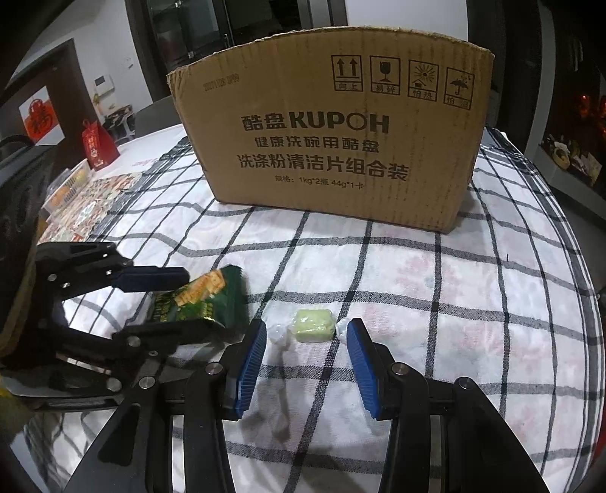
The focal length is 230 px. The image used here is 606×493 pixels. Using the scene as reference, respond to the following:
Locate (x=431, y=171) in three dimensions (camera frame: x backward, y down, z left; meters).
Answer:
(-0.132, -0.060, -0.084)

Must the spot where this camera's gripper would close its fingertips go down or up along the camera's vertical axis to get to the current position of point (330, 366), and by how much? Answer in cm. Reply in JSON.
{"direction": "down", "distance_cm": 2.5}

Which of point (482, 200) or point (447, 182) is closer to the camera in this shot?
point (447, 182)

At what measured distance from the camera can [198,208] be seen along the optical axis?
24.0 cm

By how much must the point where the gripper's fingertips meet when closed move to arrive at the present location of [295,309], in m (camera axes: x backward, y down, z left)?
(-0.023, -0.005, 0.008)

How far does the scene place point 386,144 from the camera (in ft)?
0.42

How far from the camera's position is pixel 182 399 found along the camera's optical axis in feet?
0.21

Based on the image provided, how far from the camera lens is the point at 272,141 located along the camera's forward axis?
0.506 ft

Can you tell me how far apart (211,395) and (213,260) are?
0.464 feet

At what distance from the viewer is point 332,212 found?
199 mm

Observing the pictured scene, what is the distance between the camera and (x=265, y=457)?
0.312 feet

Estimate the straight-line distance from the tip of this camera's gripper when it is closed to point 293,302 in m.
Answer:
0.03

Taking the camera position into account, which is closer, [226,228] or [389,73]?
[389,73]

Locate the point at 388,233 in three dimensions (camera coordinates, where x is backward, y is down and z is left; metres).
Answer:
(-0.182, -0.023, -0.067)

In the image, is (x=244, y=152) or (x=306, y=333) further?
(x=244, y=152)

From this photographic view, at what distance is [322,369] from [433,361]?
0.07 m

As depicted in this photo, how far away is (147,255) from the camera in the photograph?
8.15 inches

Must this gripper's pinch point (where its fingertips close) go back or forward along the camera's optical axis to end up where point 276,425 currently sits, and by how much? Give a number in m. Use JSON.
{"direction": "back", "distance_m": 0.022}

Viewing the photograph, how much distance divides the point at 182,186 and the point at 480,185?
387mm

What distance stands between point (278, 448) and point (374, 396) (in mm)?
75

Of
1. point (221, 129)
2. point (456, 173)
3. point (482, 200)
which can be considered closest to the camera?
point (456, 173)

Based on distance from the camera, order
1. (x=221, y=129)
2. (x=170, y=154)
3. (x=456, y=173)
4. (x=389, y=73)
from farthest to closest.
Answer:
(x=170, y=154)
(x=221, y=129)
(x=456, y=173)
(x=389, y=73)

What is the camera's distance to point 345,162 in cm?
15.2

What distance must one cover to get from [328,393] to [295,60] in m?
0.19

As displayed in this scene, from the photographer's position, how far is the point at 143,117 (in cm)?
64.3

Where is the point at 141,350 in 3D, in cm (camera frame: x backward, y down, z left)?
(-9.2, 4.6, 8.6)

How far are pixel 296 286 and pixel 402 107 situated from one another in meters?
0.14
